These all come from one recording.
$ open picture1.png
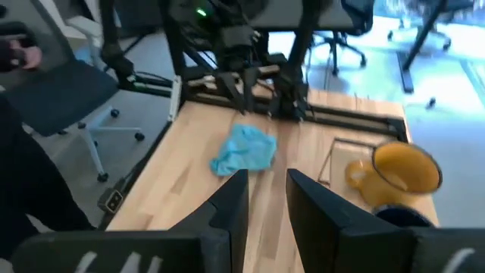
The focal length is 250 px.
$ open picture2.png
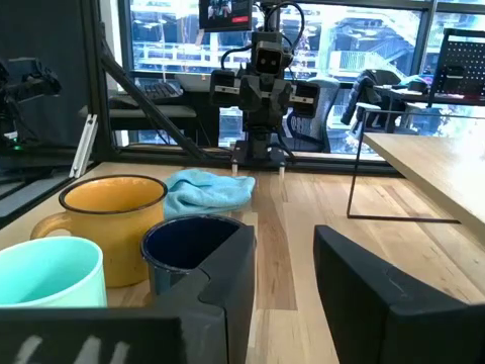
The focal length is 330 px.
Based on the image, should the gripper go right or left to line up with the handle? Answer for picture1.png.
Right
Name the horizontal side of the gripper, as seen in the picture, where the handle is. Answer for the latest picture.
Left
